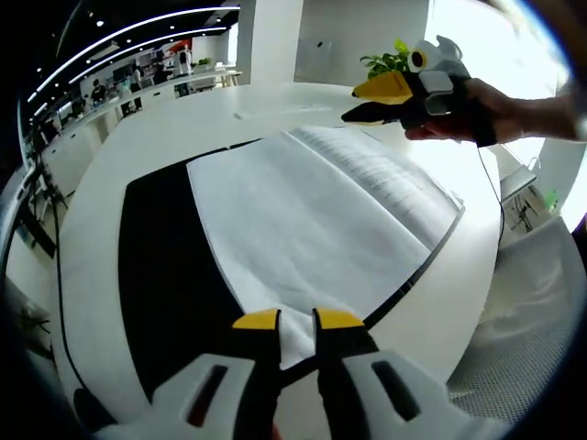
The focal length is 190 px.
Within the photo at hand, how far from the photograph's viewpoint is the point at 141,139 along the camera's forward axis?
33.6 centimetres

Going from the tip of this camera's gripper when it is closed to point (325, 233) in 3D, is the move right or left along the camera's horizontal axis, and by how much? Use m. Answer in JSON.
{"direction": "right", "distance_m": 0.023}

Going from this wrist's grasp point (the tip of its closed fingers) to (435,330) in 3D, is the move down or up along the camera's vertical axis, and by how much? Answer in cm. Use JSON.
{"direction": "down", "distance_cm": 4.2}

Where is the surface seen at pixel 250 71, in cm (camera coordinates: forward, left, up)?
(203.6, 63.2, 203.2)

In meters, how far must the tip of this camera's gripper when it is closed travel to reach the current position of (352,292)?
0.051

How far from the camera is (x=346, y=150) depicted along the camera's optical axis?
29.3cm

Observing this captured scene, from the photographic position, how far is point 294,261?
0.162 m

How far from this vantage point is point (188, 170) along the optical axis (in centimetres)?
24.5

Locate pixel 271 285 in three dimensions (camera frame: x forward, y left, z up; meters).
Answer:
(0.146, 0.020, -0.052)

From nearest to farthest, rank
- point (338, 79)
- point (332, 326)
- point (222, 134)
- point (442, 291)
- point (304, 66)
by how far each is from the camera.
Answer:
point (332, 326)
point (442, 291)
point (222, 134)
point (338, 79)
point (304, 66)

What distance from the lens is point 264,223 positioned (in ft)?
0.616

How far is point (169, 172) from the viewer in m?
0.241

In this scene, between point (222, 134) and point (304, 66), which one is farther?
point (304, 66)

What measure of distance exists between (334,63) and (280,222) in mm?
3260

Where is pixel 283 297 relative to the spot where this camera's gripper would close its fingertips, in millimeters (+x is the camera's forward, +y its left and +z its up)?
(24, 13, -1)

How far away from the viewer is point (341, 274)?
15.6 cm

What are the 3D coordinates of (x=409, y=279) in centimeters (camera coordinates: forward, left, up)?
(15.7, -10.8, -5.7)

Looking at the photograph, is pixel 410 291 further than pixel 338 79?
No

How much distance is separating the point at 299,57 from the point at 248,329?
3935mm

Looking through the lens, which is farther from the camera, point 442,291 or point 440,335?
point 442,291

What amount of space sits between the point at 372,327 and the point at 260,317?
9.3 cm

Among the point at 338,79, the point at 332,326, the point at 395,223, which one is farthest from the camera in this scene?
the point at 338,79

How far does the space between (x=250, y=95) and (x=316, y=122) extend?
0.367 m

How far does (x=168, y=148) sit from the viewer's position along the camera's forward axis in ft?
0.966

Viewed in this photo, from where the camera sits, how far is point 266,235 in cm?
17.9

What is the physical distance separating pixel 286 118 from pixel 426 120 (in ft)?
1.115

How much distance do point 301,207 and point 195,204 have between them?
12.0 centimetres
